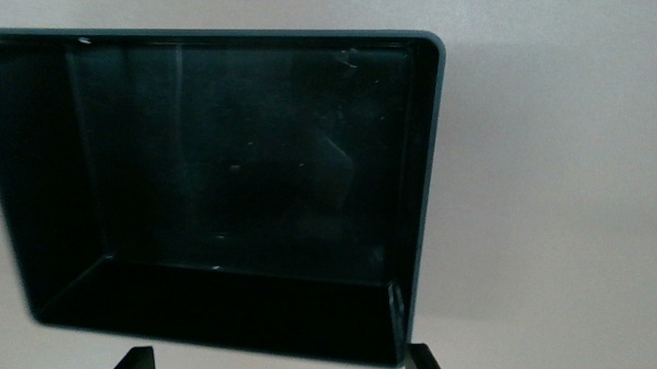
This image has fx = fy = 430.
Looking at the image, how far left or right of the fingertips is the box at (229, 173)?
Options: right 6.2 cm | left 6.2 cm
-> left 6.2 cm
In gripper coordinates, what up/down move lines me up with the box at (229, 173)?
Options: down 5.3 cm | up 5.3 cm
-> up 5.3 cm
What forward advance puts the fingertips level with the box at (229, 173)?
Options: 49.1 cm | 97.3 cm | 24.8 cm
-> 24.8 cm
